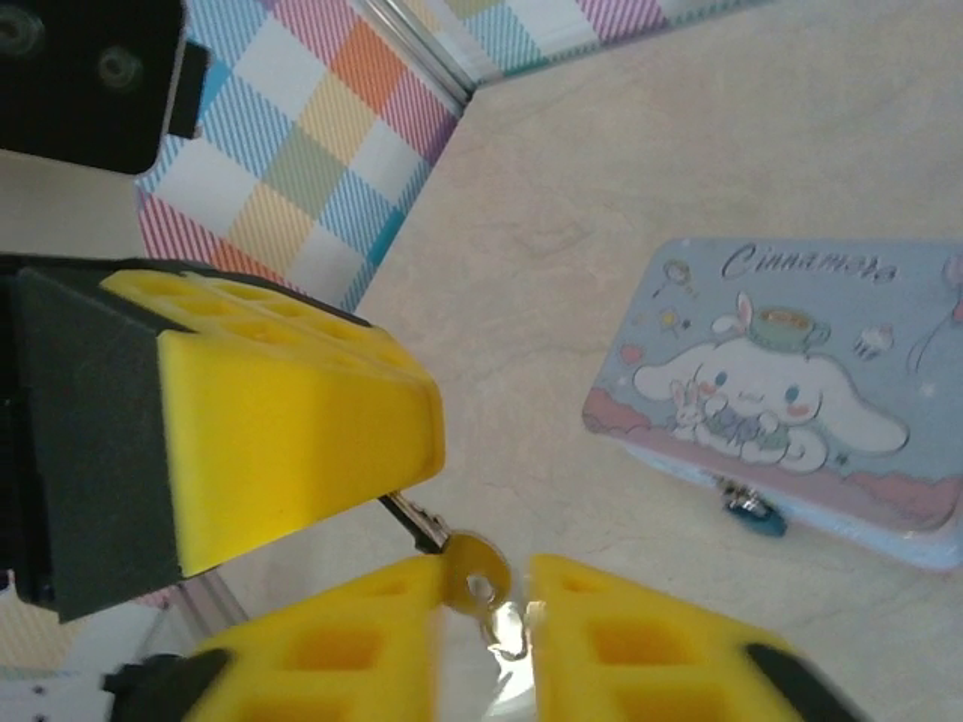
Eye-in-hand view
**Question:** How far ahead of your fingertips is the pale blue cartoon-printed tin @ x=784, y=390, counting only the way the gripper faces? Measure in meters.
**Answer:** 0.171

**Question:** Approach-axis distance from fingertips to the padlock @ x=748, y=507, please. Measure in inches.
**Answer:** 6.6

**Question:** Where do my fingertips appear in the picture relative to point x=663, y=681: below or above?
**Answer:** above

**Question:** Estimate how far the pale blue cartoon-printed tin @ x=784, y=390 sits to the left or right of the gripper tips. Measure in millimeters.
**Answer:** right: 141

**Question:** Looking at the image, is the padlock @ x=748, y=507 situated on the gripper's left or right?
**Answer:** right

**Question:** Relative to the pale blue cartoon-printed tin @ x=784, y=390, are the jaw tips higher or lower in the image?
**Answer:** lower

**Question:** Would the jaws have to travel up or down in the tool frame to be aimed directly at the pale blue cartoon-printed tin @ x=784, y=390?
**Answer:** down

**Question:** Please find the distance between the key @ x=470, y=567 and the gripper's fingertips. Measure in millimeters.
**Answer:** 4

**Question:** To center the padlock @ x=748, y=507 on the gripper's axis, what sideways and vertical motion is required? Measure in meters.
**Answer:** right: 0.136, down: 0.124

